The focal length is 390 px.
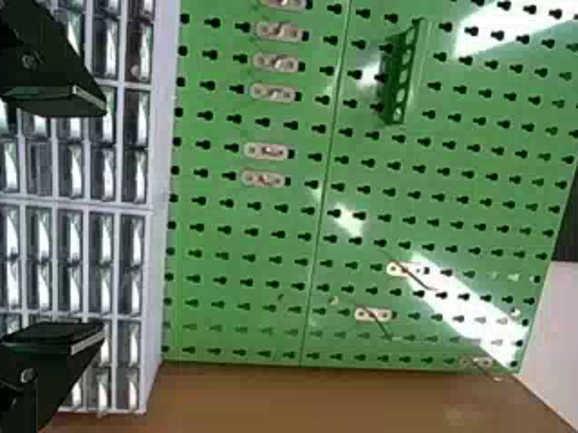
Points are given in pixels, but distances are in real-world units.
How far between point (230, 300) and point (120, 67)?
0.49 metres

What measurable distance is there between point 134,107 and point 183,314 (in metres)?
0.45

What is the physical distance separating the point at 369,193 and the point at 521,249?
0.39m

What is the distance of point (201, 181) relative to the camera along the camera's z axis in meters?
0.76

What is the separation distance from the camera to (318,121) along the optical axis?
767mm

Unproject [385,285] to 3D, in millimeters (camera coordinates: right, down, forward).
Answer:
(213, 154, 866)

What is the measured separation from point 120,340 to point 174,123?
399 mm

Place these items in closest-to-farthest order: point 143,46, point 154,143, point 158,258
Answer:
point 143,46 < point 154,143 < point 158,258

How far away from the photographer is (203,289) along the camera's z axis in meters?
0.81

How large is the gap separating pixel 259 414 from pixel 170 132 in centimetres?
55.6

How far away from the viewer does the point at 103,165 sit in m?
0.57

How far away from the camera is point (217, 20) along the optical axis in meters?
0.73

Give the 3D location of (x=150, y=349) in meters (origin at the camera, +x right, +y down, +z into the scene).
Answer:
(-0.251, 0.241, 0.697)

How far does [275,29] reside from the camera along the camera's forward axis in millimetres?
722

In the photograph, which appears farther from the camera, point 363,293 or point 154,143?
point 363,293

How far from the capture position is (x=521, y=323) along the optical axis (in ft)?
3.06

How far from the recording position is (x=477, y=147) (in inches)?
32.51

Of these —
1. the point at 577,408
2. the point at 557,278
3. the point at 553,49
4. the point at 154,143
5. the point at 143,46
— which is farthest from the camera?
the point at 577,408

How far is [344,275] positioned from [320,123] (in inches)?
12.77

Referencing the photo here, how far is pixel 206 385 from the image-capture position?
31.21 inches

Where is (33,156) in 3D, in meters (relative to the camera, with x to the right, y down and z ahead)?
(-0.375, -0.089, 0.559)

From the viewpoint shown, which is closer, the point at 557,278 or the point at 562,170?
the point at 562,170

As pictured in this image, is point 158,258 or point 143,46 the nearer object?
point 143,46
